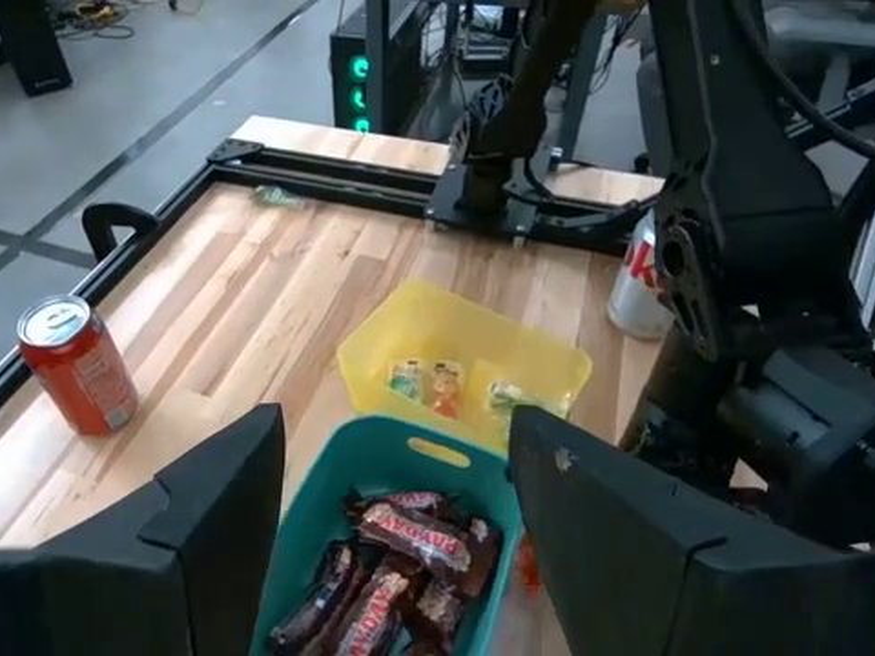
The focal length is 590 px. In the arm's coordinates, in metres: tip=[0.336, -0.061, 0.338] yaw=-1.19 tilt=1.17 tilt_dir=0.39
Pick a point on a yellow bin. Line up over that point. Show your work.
Yellow bin: pixel (549, 358)
Where the gripper would land: below the picture
Offset right in the picture ≈ 0.155 m
Offset up in the picture ≈ 0.293 m
Picture right, in the arm's axes = (cos(yaw), sin(yaw)) = (cos(-1.19), sin(-1.19)) = (0.372, -0.928)
Picture up, in the arm's axes = (-sin(yaw), cos(yaw)) = (0.928, 0.372)
Move = offset right × picture right + offset up × picture up = 0.155 × (0.372, -0.928) + 0.293 × (0.928, 0.372) = (0.330, -0.035) m
Goal = tip + move = (0.336, -0.061) + (0.330, -0.035) = (0.666, -0.096) m
Distance to move = √(0.330² + (-0.035)²) = 0.332 m
Already lined up (within 0.02 m)? 0.332 ≥ 0.02, so no
